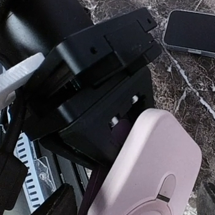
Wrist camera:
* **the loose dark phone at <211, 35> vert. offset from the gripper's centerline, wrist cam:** 3.2 centimetres up.
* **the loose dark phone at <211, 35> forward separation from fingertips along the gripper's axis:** 24.2 centimetres.
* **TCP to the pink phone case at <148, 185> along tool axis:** 0.8 centimetres.
